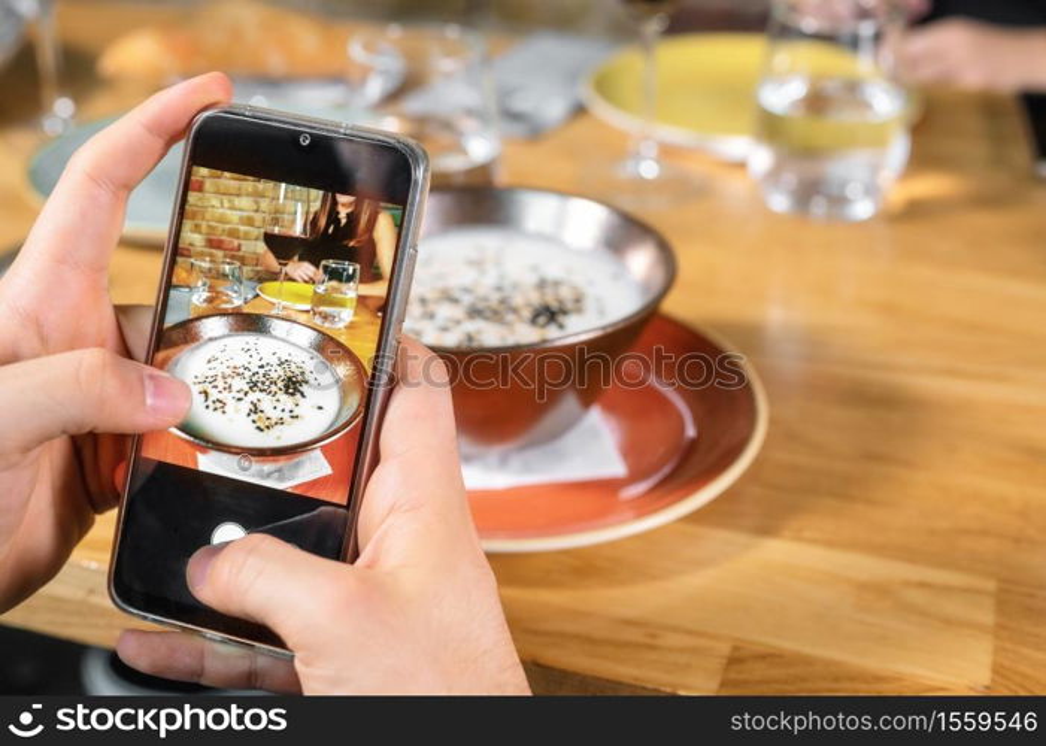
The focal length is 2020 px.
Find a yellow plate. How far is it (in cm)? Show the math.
Location: (702, 90)
Edge pixels: (585, 99), (916, 96)
Apparent span = sqrt((916 - 585)^2 + (99 - 96)^2) = 331 px
Physical span: about 22.4 cm
Depth = focal length * physical span / apparent span = 2020 * 22.4 / 331 = 136.7 cm
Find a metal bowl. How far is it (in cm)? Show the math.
Location: (530, 360)
Edge pixels: (506, 446), (578, 199)
Apparent span = sqrt((578 - 506)^2 + (446 - 199)^2) = 257 px
Physical span: about 11.7 cm
Depth = focal length * physical span / apparent span = 2020 * 11.7 / 257 = 92.0 cm
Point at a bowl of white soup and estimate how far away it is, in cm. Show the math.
Location: (531, 305)
Edge pixels: (463, 445), (585, 200)
Apparent span = sqrt((585 - 463)^2 + (445 - 200)^2) = 274 px
Physical span: about 12.9 cm
Depth = focal length * physical span / apparent span = 2020 * 12.9 / 274 = 95.1 cm
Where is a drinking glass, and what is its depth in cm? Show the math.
Location: (431, 94)
Edge pixels: (375, 29), (496, 175)
Apparent span = sqrt((496 - 375)^2 + (175 - 29)^2) = 190 px
Physical span: about 11.9 cm
Depth = focal length * physical span / apparent span = 2020 * 11.9 / 190 = 126.5 cm
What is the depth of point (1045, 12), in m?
1.826
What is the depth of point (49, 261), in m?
0.811
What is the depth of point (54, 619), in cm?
86.6
